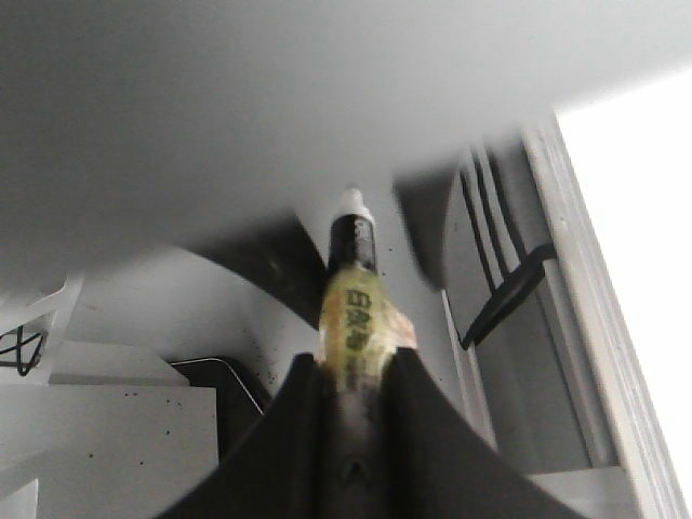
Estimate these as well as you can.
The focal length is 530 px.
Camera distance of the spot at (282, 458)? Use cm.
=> About 7.4 cm from the camera.
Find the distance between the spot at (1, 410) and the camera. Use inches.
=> 19.3 in from the camera.
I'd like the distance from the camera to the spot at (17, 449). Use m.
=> 0.491 m, roughly.
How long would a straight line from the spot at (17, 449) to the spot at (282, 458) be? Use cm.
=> I'd say 53.5 cm.
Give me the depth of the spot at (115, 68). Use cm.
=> The depth is 6.3 cm.
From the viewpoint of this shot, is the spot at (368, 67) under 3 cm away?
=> No
